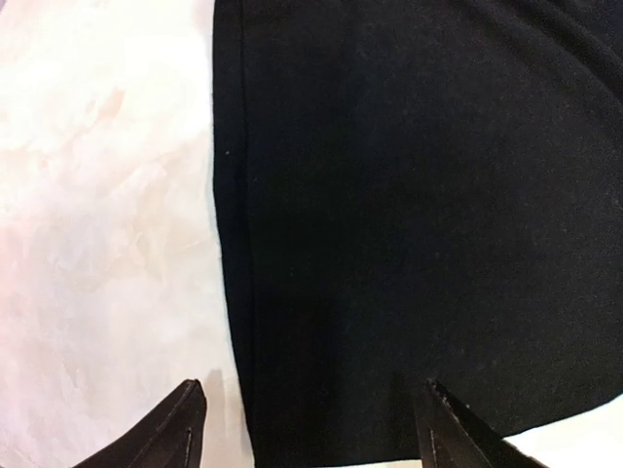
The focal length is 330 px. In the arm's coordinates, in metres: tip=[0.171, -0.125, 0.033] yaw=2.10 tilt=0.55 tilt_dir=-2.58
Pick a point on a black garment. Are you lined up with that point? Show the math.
Black garment: pixel (419, 165)
Spot straight below the gripper: (311, 370)
Offset right in the picture ≈ 0.044 m
Offset up in the picture ≈ 0.083 m
Picture right, in the arm's axes = (cos(yaw), sin(yaw)) = (cos(2.10), sin(2.10)) = (-0.505, 0.863)
Picture up, in the arm's axes = (-sin(yaw), cos(yaw)) = (-0.863, -0.505)
Move = offset right · picture right + offset up · picture up = 0.044 · (-0.505, 0.863) + 0.083 · (-0.863, -0.505) = (-0.094, -0.004) m
Goal = tip + move = (0.171, -0.125) + (-0.094, -0.004) = (0.077, -0.129) m
Length of the move = √((-0.094)² + (-0.004)²) = 0.094 m
Lined up (within 0.02 m)? 0.094 ≥ 0.02, so no
